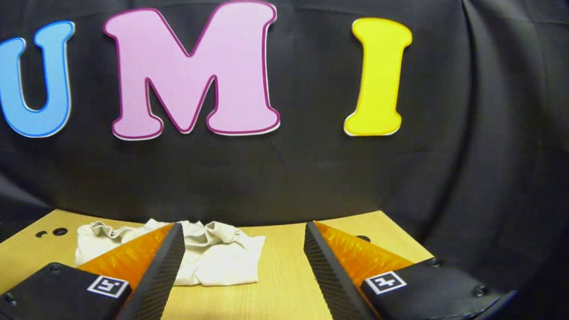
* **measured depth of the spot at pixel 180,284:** 0.394 metres
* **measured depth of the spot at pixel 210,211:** 0.589 metres
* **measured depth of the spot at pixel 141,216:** 0.579 metres
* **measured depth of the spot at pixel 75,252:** 0.391 metres
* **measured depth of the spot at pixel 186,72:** 0.395 metres
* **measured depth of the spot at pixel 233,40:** 0.390 metres
